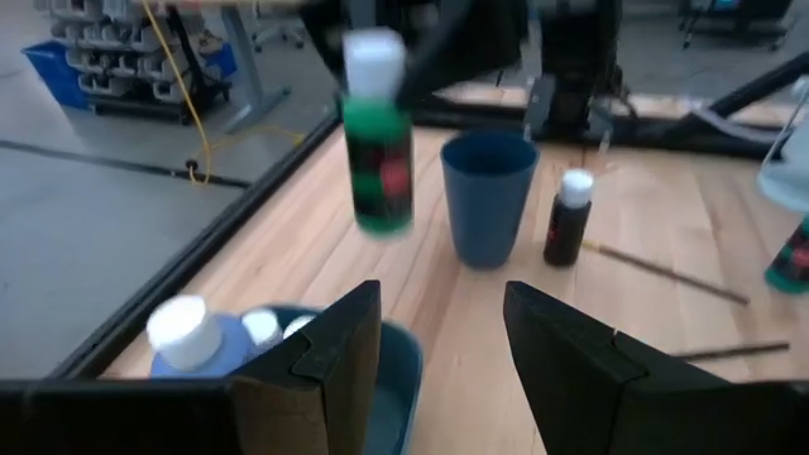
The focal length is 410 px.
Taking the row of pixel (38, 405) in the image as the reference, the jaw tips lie above it.
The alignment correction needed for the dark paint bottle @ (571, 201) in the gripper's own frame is 5.3 inches to the right and 1.7 inches down.
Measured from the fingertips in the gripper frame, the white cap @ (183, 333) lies 4.4 inches to the left, 2.0 inches down and 2.4 inches forward.
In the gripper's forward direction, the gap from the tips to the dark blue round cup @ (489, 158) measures 11.9 inches.
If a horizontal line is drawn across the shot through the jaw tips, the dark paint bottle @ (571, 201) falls above it.
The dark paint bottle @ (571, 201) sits 11.5 inches from the gripper's fingertips.
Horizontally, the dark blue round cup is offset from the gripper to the right.
